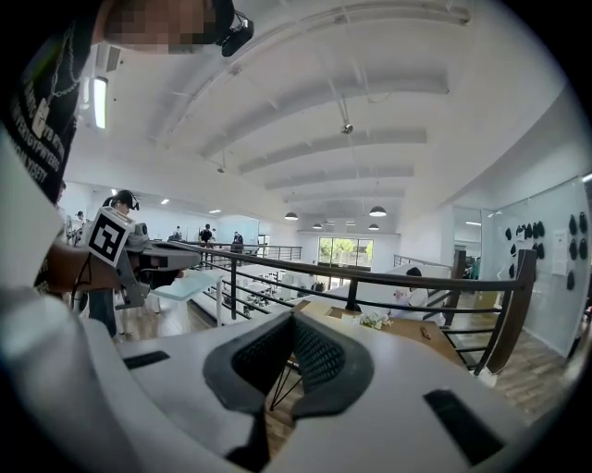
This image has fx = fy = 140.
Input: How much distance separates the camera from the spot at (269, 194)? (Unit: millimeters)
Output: 6030 millimeters
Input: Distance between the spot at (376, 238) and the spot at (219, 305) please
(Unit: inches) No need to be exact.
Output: 262 inches
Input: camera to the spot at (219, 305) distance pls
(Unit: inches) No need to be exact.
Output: 60 inches
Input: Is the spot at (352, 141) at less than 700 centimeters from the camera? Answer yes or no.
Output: yes
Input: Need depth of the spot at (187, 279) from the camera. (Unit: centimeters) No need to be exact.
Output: 120 centimeters
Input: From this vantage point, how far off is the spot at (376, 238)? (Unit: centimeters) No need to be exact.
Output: 609 centimeters
